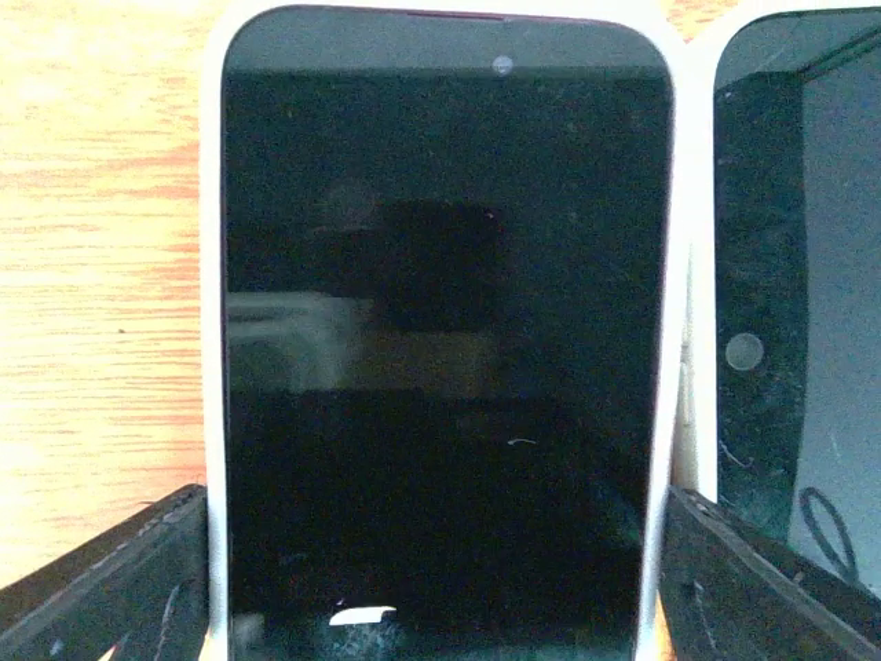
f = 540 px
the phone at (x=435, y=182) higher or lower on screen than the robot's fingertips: Higher.
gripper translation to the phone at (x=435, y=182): Left 0.1 centimetres / up 5.6 centimetres / forward 1.4 centimetres.
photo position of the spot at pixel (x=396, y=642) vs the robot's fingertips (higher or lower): Lower.
